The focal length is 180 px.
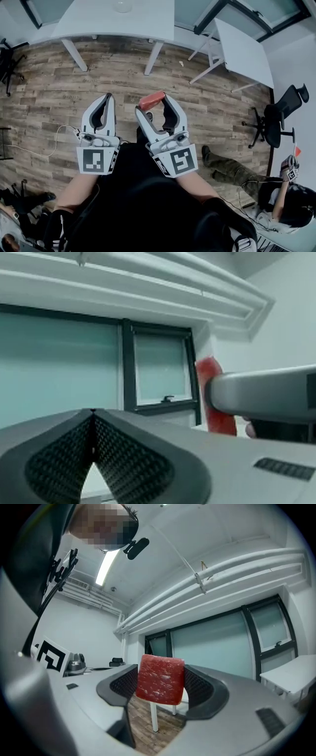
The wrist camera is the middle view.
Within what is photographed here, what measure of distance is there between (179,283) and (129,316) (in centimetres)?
55.3

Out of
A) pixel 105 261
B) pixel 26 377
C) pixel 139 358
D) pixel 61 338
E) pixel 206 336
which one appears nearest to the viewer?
pixel 105 261

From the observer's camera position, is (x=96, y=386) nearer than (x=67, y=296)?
No

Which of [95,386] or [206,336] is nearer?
[95,386]

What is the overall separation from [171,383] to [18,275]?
1.802 metres

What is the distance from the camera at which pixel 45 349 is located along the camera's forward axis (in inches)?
51.54

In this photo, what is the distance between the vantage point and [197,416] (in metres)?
2.225

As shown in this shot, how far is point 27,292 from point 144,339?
124.5 centimetres

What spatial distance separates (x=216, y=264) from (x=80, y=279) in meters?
2.029

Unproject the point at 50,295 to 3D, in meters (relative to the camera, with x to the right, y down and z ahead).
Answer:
(-0.751, -0.575, 1.048)

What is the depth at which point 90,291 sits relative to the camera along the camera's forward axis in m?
1.233

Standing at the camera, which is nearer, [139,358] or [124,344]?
[124,344]

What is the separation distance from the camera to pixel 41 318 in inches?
50.40

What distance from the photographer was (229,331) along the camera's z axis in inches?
92.85

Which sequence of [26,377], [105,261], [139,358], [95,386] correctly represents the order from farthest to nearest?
[139,358]
[95,386]
[26,377]
[105,261]

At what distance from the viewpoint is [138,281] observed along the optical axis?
140.4 cm

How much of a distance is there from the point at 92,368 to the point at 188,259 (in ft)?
3.928

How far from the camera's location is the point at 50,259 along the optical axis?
92.1 cm

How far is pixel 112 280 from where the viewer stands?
1.310 metres

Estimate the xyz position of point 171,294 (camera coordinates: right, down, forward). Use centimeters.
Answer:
(16.4, -79.9, 170.0)

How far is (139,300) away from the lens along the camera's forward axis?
1.516m

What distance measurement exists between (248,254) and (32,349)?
324.2 cm

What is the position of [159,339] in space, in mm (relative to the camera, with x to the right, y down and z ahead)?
(23, -423, 2020)
